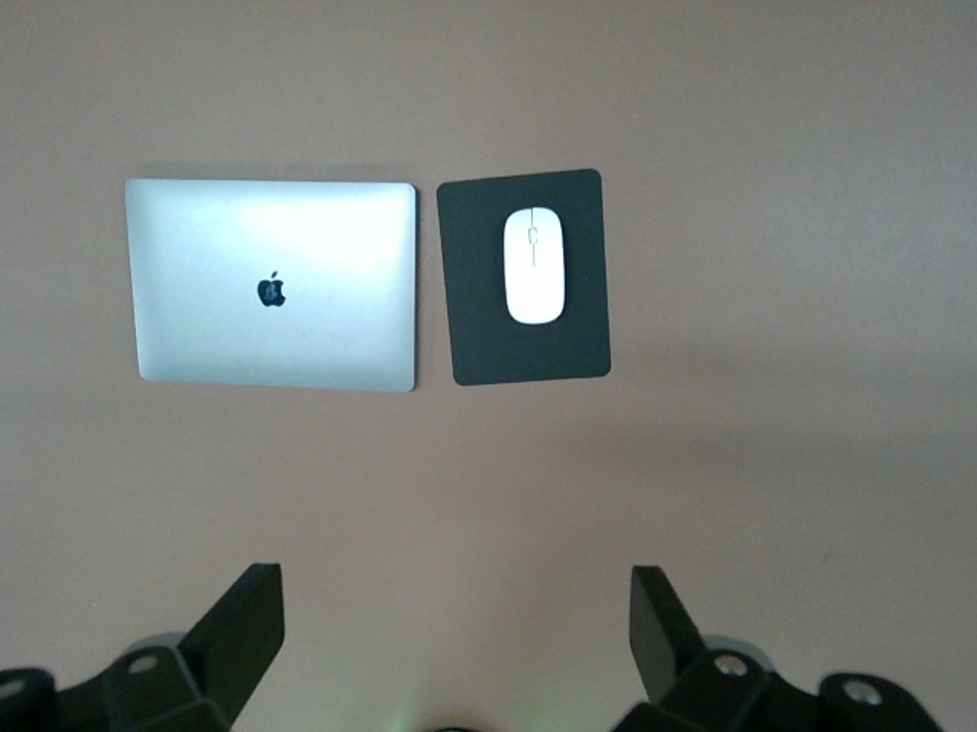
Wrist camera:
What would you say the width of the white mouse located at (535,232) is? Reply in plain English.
I'd put it at 2.3 inches.
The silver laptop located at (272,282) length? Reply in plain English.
It measures roughly 11.9 inches.
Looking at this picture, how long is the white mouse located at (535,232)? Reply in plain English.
Best guess, 4.4 inches.
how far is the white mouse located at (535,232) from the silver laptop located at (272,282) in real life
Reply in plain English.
I'd say 10.8 inches.
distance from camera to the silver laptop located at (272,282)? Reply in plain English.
24.0 inches from the camera.
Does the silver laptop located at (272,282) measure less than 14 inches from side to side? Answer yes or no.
Yes.
